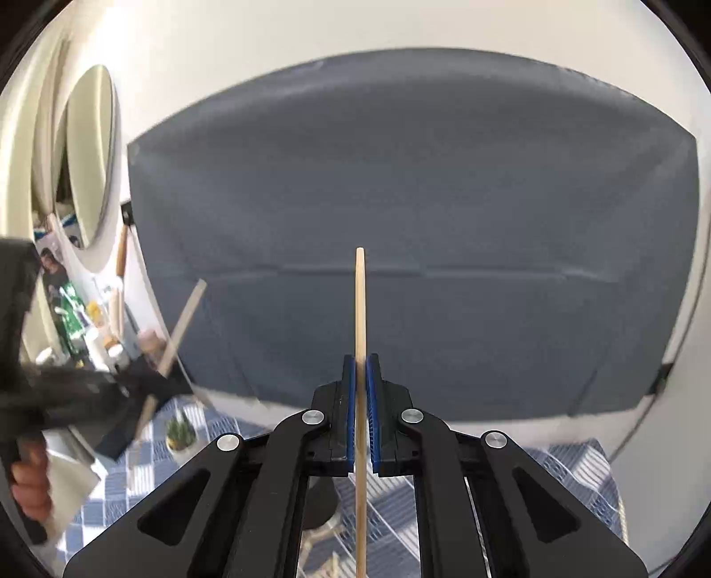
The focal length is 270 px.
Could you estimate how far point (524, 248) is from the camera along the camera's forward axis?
1.012ft

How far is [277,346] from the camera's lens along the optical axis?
1.557ft

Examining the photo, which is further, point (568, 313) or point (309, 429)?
point (568, 313)

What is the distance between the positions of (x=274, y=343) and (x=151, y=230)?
1.181 ft

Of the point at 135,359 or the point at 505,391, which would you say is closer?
the point at 505,391

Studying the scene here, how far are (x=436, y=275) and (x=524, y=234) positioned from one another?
13.6 centimetres

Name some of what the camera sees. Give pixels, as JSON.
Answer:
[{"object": "oval mirror", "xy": [91, 155]}]

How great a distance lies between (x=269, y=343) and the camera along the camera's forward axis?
476mm

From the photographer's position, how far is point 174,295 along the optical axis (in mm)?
499

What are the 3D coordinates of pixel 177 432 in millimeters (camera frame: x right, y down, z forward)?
(-305, 235, 356)

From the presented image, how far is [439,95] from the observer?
254 mm

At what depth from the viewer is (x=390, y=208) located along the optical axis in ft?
1.089

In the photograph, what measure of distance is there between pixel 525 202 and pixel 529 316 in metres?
0.166

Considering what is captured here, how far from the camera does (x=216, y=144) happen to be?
1.124 feet

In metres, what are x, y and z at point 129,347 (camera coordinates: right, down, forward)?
(-0.656, 0.148, 0.584)

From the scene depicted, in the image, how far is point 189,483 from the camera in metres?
0.049

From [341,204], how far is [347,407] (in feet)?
0.983

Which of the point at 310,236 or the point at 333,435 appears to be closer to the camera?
the point at 333,435
